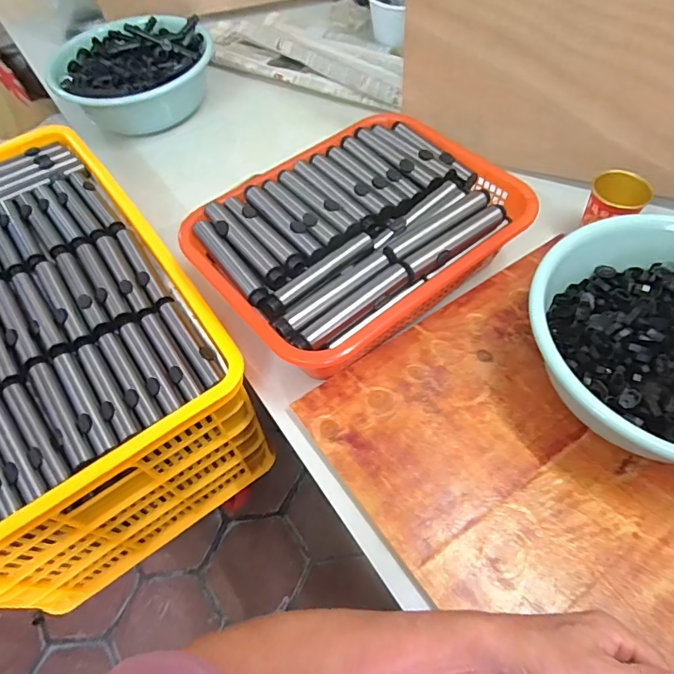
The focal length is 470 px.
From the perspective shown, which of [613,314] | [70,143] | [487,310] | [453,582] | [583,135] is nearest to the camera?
[453,582]

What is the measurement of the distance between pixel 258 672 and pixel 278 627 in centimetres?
3.3

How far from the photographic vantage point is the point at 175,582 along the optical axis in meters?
1.043

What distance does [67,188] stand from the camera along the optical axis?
0.722 meters

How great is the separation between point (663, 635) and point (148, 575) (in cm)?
101.1

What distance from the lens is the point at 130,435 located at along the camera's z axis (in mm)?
504

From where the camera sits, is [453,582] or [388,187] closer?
[453,582]

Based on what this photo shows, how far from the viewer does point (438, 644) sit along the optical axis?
0.348 m

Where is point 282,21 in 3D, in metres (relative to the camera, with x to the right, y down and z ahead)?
(-0.118, -0.684, 1.081)

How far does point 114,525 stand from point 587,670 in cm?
54.2

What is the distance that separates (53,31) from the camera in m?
1.097

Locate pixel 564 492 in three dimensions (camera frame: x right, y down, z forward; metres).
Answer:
(0.230, 0.158, 0.467)

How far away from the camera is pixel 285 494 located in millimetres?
1141

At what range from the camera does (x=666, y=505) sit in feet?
1.501

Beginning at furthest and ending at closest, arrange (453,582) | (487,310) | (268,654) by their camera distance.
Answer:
1. (487,310)
2. (453,582)
3. (268,654)

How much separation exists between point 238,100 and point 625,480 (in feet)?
3.054

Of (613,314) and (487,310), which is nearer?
(613,314)

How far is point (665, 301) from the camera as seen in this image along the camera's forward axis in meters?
0.512

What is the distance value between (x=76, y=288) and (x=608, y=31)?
72.3 centimetres

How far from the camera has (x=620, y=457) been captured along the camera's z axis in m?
0.483

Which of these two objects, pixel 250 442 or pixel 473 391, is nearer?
pixel 473 391

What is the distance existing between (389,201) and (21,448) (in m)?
0.502

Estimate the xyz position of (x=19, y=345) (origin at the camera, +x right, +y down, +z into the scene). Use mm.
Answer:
(-375, 11, 560)
